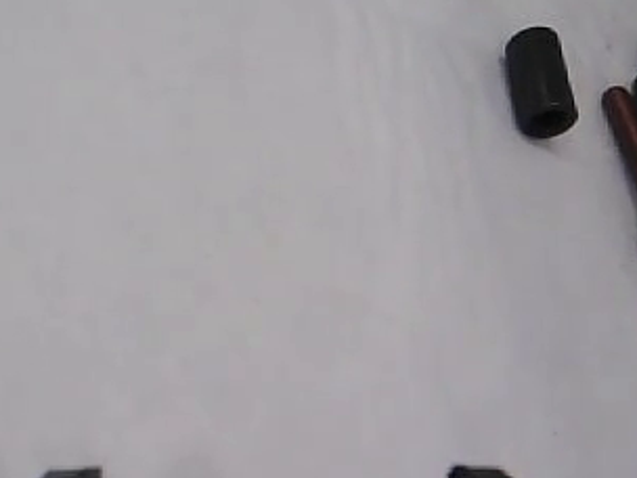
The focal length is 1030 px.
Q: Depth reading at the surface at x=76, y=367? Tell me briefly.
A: About 19.9 centimeters.
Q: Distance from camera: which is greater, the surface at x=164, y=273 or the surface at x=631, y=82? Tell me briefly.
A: The surface at x=631, y=82, it's more distant.
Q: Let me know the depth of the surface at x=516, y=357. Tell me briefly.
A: About 27.6 centimeters from the camera.
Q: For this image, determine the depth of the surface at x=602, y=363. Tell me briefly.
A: The camera is 29.6 centimeters from the surface at x=602, y=363.
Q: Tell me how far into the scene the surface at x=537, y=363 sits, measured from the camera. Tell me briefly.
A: About 28.0 centimeters from the camera.
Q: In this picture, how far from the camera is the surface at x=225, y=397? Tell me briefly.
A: The surface at x=225, y=397 sits about 21.5 centimeters away.
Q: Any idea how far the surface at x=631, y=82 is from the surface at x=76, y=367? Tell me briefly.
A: It comes to 26.4 centimeters.
